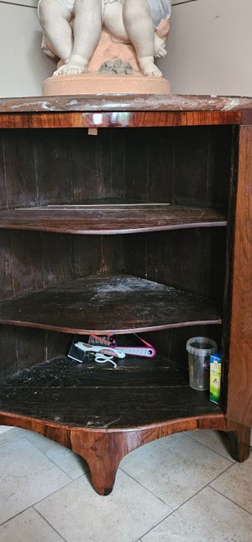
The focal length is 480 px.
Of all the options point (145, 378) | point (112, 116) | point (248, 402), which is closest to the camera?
point (112, 116)

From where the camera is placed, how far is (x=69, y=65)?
142 centimetres

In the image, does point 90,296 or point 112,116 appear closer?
point 112,116

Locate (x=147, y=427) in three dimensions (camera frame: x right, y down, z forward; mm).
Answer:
(62, 460, 1452)

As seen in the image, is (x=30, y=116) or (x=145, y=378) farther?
(x=145, y=378)

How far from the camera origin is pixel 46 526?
1.38 metres

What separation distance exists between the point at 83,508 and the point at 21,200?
3.27 ft

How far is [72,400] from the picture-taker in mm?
1583

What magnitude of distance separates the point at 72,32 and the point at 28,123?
44 cm

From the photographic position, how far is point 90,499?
1484 millimetres

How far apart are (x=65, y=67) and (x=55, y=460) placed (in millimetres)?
1266

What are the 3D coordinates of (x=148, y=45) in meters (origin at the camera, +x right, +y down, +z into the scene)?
(0.07, -0.70, 1.48)

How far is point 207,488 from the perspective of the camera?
1.54 metres

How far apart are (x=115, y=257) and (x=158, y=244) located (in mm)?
248

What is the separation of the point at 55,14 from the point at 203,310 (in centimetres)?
103

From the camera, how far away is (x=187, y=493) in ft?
4.97

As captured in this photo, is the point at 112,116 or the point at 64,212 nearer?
the point at 112,116

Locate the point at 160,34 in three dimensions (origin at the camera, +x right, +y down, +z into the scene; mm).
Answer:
(115, -791, 1603)

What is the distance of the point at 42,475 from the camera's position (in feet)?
5.21

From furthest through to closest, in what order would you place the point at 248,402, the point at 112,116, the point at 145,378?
the point at 145,378
the point at 248,402
the point at 112,116

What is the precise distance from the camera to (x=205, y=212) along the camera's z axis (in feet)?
5.06

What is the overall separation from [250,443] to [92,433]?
0.66 meters

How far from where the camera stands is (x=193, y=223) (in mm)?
1373
